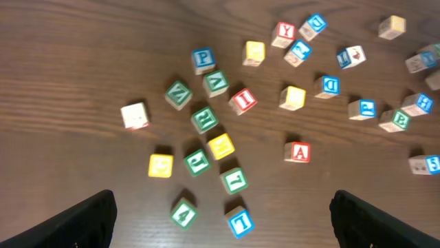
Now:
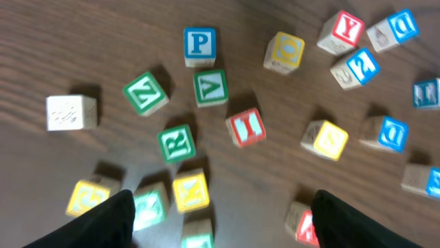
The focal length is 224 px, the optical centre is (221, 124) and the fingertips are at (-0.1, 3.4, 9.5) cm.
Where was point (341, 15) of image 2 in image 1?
[280, 24]
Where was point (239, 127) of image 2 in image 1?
[240, 100]
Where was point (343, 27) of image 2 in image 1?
[283, 31]
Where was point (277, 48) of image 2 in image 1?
[249, 51]
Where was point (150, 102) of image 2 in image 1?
[183, 97]
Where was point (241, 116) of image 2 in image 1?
[239, 94]
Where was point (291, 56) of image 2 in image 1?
[258, 53]
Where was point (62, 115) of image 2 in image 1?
[132, 117]
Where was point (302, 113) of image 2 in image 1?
[274, 87]
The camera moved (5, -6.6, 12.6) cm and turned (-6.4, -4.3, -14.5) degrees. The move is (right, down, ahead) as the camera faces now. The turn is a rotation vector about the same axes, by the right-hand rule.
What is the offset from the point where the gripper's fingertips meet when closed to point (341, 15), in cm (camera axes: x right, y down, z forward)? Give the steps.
Match in image 1: (280, 24)
Lens distortion: small, but the point shifts too little to triangulate reliably
Estimated depth ~ 23.0 cm
Right of the camera = (x - centre x) * depth / focal length = (341 - 221) * 23.0 / 224 = 12.3 cm
Down from the camera = (y - centre y) * depth / focal length = (15 - 124) * 23.0 / 224 = -11.2 cm
Offset = (right, down, depth) - fingertips = (12.3, -11.2, 23.0) - (-0.1, 3.4, 9.5) = (12.4, -14.6, 13.5) cm
Between the fingers? no
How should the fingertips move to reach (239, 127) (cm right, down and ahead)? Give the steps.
Match in image 1: (240, 100)
Lens distortion: small
Corrected for the turn = (240, 100) rotated by (6.4, 4.3, 14.5) degrees = (266, 82)
Parallax in y = 82 - 127 = -45 px
Pixels from centre = 82 - 124 = -42 px
Depth = (focal length * move down - pixels from centre * move ahead) / parallax = (224 * (-6.6) - (-42) * 12.6) / (-45) = (-1478.4 - (-529.2)) / (-45) = -949.2 / (-45) = 21.1 cm
Right of the camera = (x - centre x) * depth / focal length = (239 - 221) * 21.1 / 224 = 1.7 cm
Down from the camera = (y - centre y) * depth / focal length = (127 - 124) * 21.1 / 224 = 0.3 cm
Offset = (right, down, depth) - fingertips = (1.7, 0.3, 21.1) - (-0.1, 3.4, 9.5) = (1.8, -3.1, 11.6) cm
Between the fingers? no
